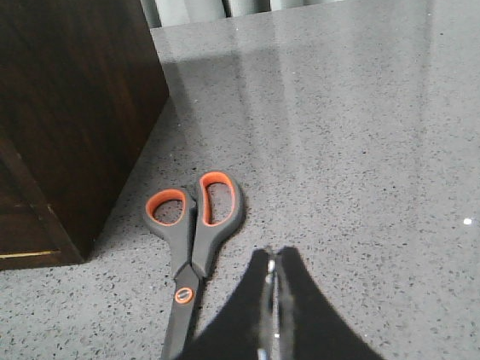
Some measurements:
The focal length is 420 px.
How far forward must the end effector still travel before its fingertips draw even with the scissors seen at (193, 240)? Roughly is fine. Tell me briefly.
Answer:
Roughly 16 cm ahead of the tips.
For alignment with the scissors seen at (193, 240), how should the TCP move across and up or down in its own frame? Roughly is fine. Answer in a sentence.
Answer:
Move 6 cm left and 8 cm down.
